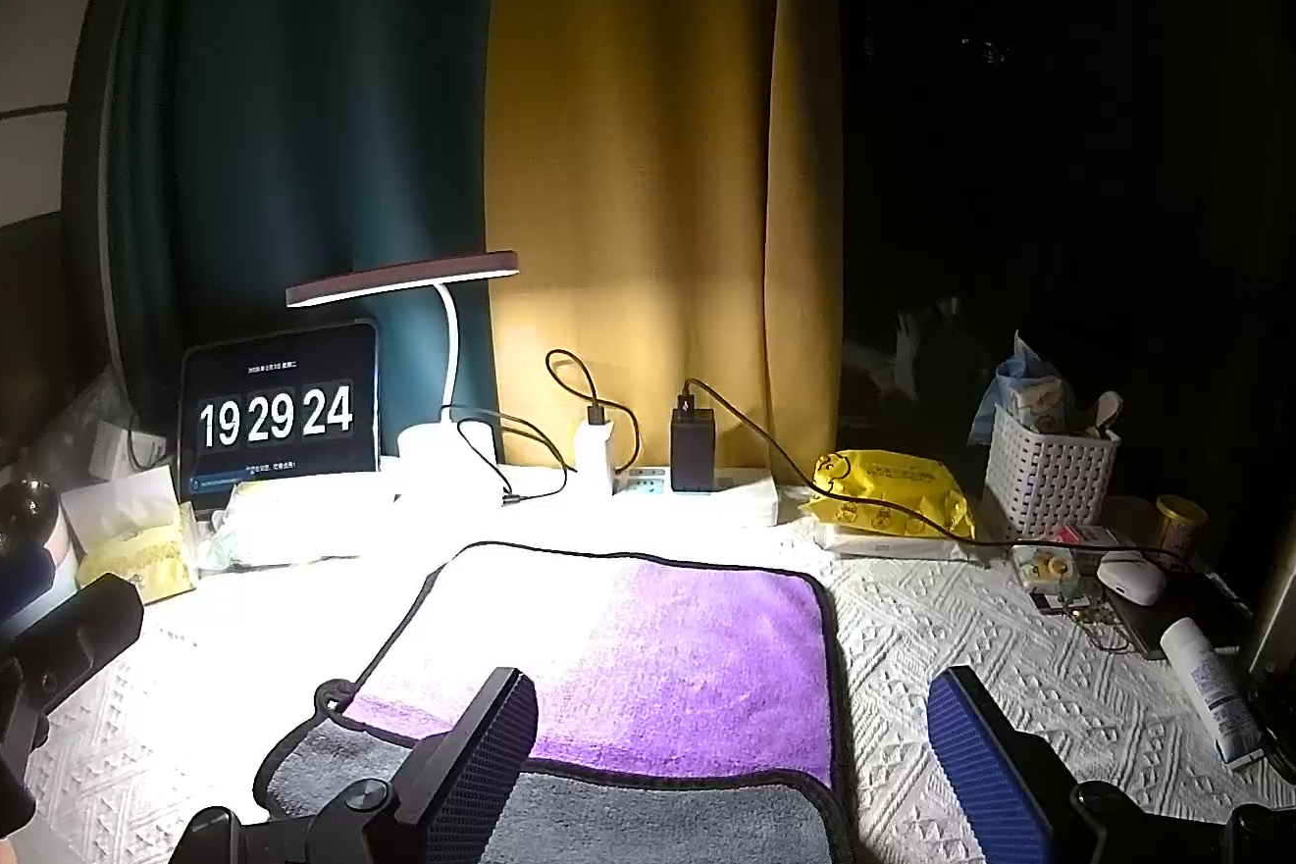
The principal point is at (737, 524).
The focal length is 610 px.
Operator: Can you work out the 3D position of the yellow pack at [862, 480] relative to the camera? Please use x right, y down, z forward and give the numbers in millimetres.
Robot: (105, -23, 484)
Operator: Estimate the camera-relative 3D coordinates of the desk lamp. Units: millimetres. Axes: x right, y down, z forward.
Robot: (-267, -54, 499)
